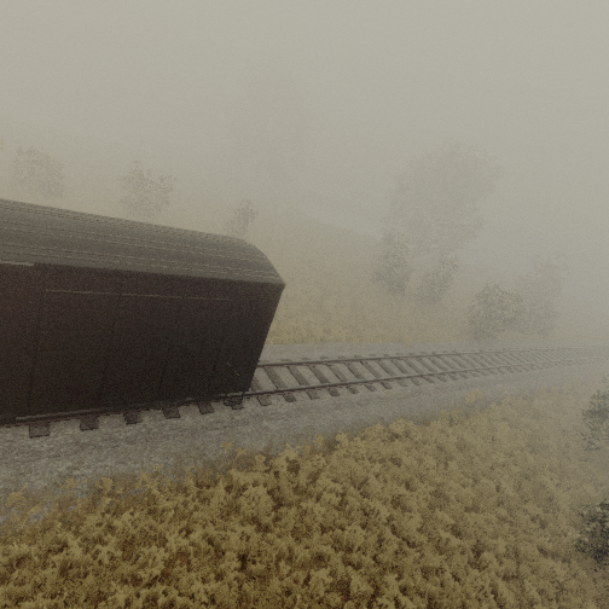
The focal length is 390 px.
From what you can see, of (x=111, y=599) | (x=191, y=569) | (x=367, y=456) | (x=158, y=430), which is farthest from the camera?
(x=367, y=456)

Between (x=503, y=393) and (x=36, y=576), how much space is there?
68.5 ft

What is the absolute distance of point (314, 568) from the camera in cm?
980

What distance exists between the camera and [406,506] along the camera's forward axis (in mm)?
12316

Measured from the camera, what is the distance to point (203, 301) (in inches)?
382

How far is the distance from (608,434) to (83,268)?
74.0 feet

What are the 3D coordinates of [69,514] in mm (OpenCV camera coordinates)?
(-5066, 4519, 9052)

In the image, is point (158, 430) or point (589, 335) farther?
point (589, 335)

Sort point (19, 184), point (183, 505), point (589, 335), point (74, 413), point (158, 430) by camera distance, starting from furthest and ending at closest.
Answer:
point (589, 335) → point (19, 184) → point (158, 430) → point (74, 413) → point (183, 505)

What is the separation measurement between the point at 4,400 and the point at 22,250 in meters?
3.26

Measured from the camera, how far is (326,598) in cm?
921

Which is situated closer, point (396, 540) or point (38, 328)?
point (38, 328)

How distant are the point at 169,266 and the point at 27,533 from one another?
611 centimetres

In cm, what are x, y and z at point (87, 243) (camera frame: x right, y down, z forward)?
(-459, -133, 850)

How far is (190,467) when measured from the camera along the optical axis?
10804 millimetres

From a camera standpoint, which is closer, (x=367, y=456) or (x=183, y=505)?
(x=183, y=505)

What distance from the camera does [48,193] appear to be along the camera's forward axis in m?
25.6

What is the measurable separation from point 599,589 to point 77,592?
1371cm
